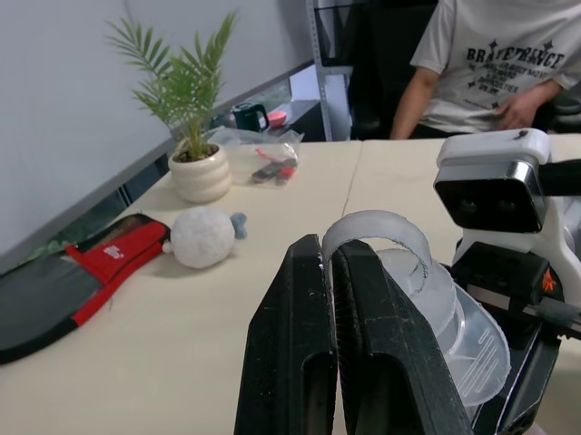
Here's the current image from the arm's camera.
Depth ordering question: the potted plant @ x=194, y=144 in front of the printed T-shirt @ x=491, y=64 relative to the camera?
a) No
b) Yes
b
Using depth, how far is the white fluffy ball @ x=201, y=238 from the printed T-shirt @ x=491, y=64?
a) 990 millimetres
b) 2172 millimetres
a
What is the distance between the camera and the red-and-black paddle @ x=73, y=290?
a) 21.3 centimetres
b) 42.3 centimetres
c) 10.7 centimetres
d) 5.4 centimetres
b
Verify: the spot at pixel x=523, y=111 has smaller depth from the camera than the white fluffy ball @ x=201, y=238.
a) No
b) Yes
a
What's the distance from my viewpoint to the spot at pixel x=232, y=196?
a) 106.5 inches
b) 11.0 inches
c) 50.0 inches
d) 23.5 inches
d
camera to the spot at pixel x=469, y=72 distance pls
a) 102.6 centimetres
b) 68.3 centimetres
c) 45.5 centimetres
a
